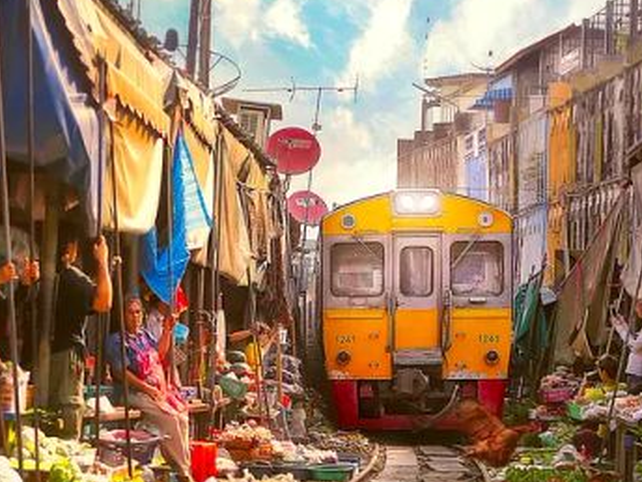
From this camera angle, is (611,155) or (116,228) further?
(611,155)

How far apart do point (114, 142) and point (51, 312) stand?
4.89 ft

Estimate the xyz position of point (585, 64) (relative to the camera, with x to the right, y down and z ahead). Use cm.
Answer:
(812, -543, 4011)

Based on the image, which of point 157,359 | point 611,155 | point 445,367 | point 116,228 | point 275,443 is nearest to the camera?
point 116,228

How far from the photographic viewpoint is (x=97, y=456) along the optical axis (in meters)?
9.94

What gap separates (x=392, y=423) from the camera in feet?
63.0

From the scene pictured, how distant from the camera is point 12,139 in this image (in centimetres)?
833

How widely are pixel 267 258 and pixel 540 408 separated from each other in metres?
5.49

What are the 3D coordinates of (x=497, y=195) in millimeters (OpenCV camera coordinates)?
(6630, -1710, 48542)

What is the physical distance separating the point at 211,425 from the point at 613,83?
75.1ft

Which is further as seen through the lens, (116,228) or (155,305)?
(155,305)

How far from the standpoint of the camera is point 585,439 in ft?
44.4

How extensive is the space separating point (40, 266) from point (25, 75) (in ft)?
8.33

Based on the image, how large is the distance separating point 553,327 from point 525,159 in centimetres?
2100

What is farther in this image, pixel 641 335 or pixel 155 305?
pixel 641 335

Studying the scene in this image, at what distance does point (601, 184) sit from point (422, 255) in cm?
1476

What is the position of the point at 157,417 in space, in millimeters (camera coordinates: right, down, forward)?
(-1438, 1556, 11008)

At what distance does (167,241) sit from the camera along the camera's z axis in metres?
12.7

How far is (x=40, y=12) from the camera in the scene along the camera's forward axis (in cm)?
814

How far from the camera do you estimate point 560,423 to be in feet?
56.6

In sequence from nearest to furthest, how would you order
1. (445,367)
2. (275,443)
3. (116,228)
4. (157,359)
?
1. (116,228)
2. (157,359)
3. (275,443)
4. (445,367)

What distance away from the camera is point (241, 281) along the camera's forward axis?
17.1m

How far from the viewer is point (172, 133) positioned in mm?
12059
